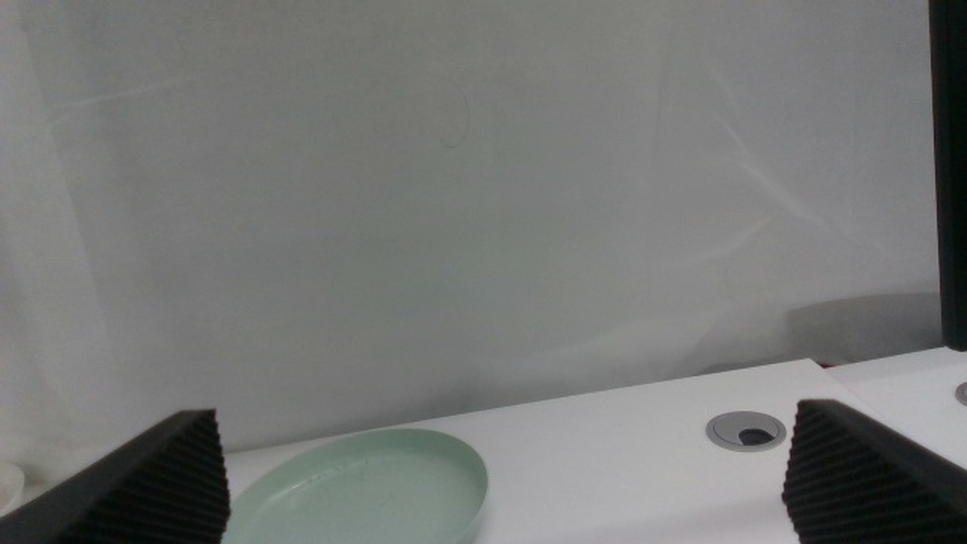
Compute the distance from the fingertips to the round grommet. Give it in cm. -> About 44.6 cm.
The gripper should point straight at the green bowl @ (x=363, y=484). How far must it move in each in-plane direction? Give it in cm. -> Left: 9.6 cm; down: 25.3 cm.
In the approach direction, what's the distance between the fingertips and the green bowl? Give it in cm. -> About 32.8 cm.
